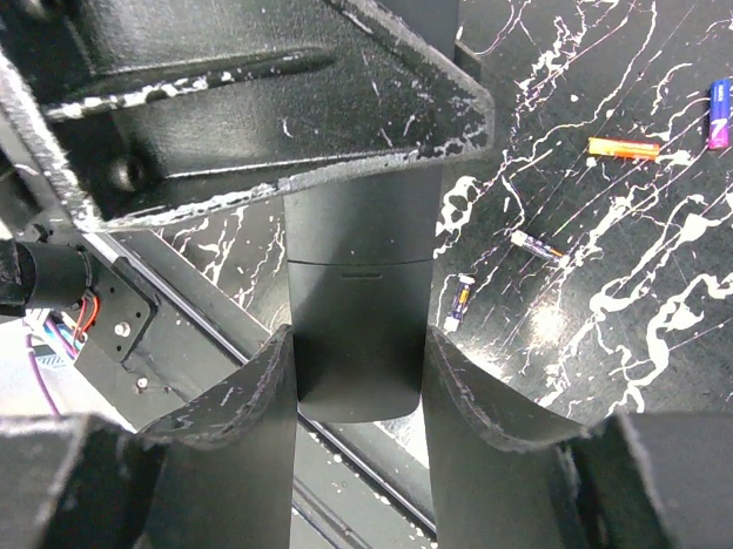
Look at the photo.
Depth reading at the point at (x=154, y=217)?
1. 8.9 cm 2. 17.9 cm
1. 8.9 cm

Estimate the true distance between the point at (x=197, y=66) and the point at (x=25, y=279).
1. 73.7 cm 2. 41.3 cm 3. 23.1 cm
2. 41.3 cm

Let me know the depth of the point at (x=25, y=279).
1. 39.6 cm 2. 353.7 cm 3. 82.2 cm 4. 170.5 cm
1. 39.6 cm

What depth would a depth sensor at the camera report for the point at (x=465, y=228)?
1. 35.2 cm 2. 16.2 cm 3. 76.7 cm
1. 35.2 cm

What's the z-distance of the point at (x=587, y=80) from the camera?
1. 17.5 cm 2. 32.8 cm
2. 32.8 cm

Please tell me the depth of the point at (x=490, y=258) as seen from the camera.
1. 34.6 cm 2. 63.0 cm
1. 34.6 cm

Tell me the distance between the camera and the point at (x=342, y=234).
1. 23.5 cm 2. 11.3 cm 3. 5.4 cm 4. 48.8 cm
2. 11.3 cm

